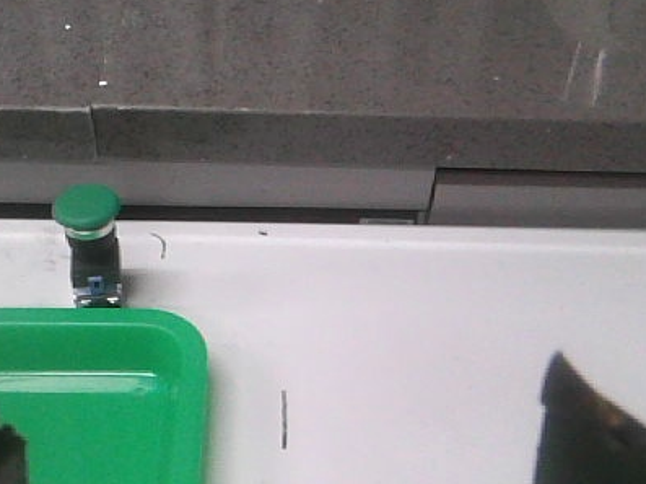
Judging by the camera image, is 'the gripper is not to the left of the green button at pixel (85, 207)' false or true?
True.

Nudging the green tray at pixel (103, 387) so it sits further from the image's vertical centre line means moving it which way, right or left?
Left.

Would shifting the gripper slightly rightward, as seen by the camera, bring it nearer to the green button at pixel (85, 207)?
No.

